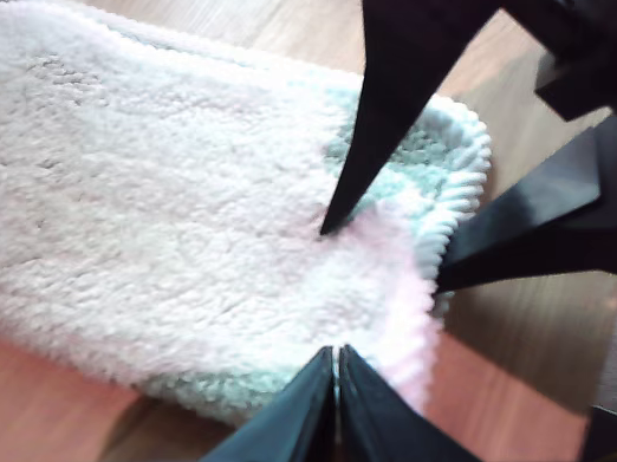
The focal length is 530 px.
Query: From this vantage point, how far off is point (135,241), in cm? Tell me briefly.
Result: From where the picture was taken, point (135,241) is about 19 cm away.
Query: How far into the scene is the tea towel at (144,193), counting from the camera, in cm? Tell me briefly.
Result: The estimated depth of the tea towel at (144,193) from the camera is 20 cm.
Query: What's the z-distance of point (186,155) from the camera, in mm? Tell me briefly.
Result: Point (186,155) lies at roughly 205 mm from the camera.
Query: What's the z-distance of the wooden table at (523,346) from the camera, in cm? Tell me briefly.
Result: The wooden table at (523,346) appears at a camera distance of 16 cm.
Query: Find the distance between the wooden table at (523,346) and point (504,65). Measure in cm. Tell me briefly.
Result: The distance separating the wooden table at (523,346) and point (504,65) is roughly 13 cm.
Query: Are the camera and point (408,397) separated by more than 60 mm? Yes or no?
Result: yes
